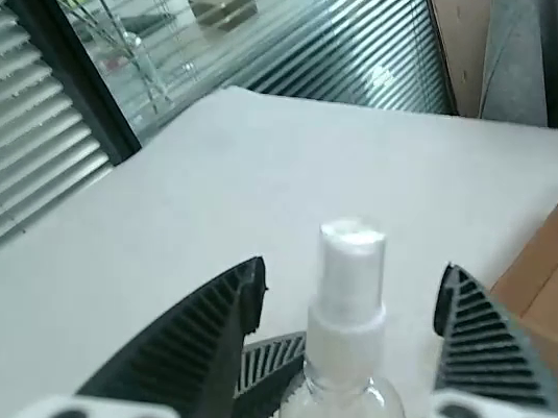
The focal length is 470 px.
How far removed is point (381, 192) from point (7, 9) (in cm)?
47.6

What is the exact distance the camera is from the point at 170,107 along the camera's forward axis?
75.3cm

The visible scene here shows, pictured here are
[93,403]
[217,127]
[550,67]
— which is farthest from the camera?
[217,127]

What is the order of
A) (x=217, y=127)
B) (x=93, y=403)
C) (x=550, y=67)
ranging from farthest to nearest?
(x=217, y=127) → (x=550, y=67) → (x=93, y=403)

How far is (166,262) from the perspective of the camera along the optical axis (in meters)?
0.459

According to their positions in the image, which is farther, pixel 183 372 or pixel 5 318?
pixel 5 318

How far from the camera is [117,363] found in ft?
0.293

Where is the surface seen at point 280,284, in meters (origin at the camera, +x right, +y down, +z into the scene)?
(0.001, 0.062, 0.391)

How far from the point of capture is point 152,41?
719 mm

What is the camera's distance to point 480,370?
86 millimetres

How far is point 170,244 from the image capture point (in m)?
0.479

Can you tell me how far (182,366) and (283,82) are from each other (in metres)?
0.884

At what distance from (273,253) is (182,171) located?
217 millimetres

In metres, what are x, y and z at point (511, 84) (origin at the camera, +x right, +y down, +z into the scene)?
(0.240, -0.128, 0.473)

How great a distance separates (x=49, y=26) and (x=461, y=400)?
0.642m

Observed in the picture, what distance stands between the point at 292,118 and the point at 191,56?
10.86 inches

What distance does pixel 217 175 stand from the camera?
552 mm

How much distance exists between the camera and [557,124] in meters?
0.491

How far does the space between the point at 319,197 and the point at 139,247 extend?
7.59 inches

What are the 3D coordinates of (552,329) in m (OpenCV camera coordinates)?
(0.175, 0.077, 0.297)

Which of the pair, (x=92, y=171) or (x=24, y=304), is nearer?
(x=24, y=304)

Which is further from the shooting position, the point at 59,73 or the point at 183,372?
the point at 59,73

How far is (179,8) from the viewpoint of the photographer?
0.737 meters
